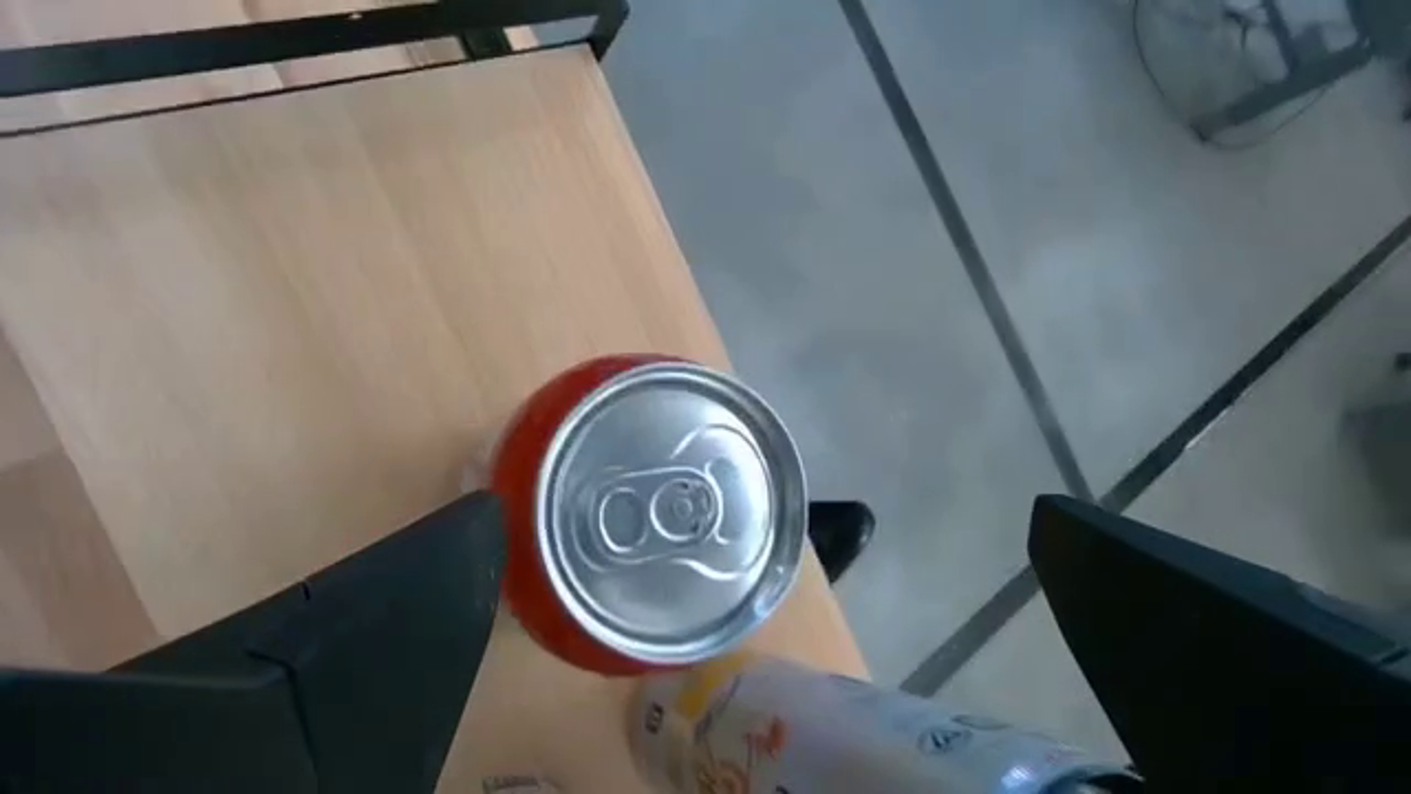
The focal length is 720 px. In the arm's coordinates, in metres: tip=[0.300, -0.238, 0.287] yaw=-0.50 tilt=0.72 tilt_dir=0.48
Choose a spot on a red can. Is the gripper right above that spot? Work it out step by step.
Red can: pixel (660, 512)
Going straight down, the gripper lands at: (715, 525)
Error right in the image ≈ -0.011 m
Error up in the image ≈ 0.002 m
Image right, in the arm's axes = (cos(yaw), sin(yaw)) = (cos(-0.50), sin(-0.50)) = (0.878, -0.479)
Image up, in the arm's axes = (-sin(yaw), cos(yaw)) = (0.479, 0.878)
Move = error right × image right + error up × image up = -0.011 × (0.878, -0.479) + 0.002 × (0.479, 0.878) = (-0.009, 0.007) m
New position = tip + move = (0.300, -0.238) + (-0.009, 0.007) = (0.291, -0.231) m
Distance to move = √((-0.009)² + 0.007²) = 0.011 m
Lined up (within 0.02 m)? 0.011 < 0.02, so yes
